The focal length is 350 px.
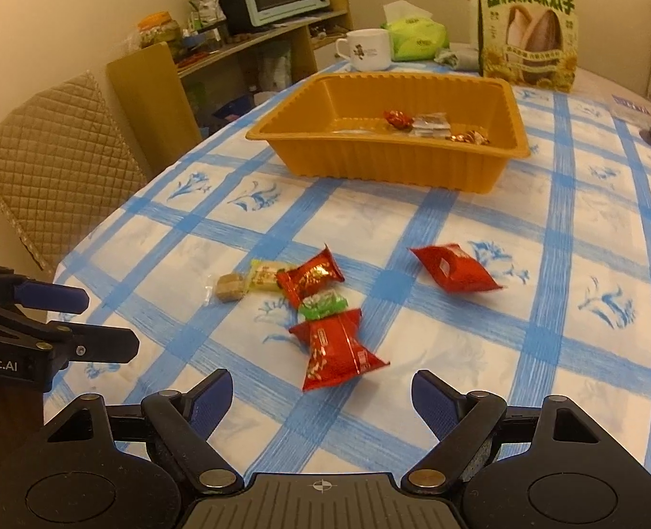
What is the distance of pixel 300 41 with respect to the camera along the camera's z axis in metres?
1.169

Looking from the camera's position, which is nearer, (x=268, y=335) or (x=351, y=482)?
(x=351, y=482)

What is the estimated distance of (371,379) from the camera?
219 mm

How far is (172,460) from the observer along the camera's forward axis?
0.200 feet

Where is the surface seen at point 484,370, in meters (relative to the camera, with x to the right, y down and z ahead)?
(0.103, 0.067, 0.208)

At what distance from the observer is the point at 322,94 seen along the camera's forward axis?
472 millimetres

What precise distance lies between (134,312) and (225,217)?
13.7cm

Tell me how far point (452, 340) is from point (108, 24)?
1.362 meters

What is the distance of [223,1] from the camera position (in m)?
0.997

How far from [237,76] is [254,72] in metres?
0.087

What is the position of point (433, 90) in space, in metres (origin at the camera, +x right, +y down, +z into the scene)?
(0.143, -0.234, 0.423)

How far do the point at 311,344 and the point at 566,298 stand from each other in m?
0.199

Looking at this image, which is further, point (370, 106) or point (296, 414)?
point (370, 106)

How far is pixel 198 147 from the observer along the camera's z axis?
1.713 feet

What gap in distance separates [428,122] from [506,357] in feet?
0.924

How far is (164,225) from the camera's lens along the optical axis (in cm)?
38.1

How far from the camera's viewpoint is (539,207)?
304 millimetres

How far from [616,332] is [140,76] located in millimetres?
1209

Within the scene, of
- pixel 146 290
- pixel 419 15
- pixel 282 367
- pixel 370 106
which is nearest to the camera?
pixel 282 367

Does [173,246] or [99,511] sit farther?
[173,246]

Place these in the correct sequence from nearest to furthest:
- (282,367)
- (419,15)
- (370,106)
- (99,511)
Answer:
(99,511)
(282,367)
(370,106)
(419,15)

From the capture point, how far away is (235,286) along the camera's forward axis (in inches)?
11.03

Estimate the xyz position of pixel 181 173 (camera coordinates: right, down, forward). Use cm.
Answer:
(-20.2, -13.0, 46.5)
